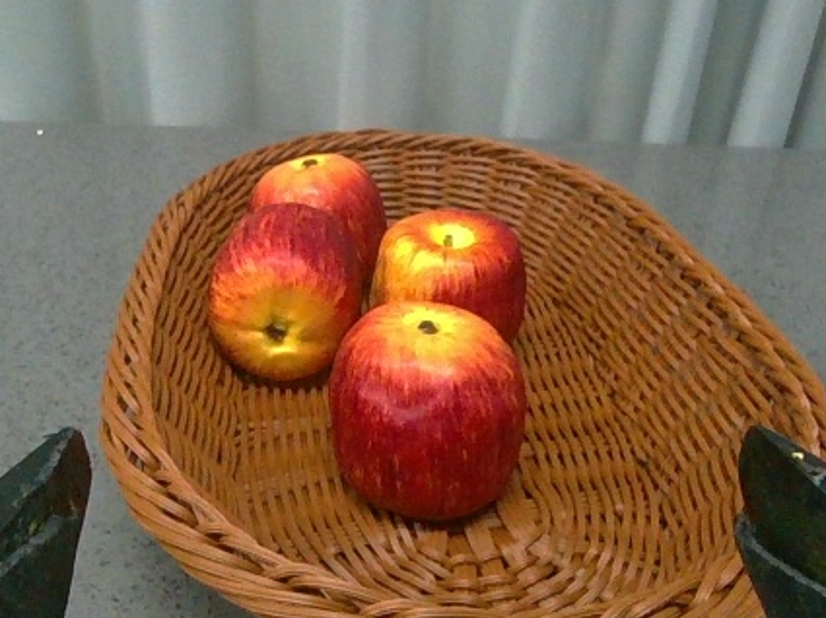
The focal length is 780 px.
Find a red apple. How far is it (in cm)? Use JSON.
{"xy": [424, 383], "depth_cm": 24.6}
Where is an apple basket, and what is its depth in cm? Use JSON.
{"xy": [601, 572], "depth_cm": 24.8}
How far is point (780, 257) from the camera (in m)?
0.48
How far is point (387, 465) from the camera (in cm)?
25.3
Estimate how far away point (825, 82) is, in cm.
64.6
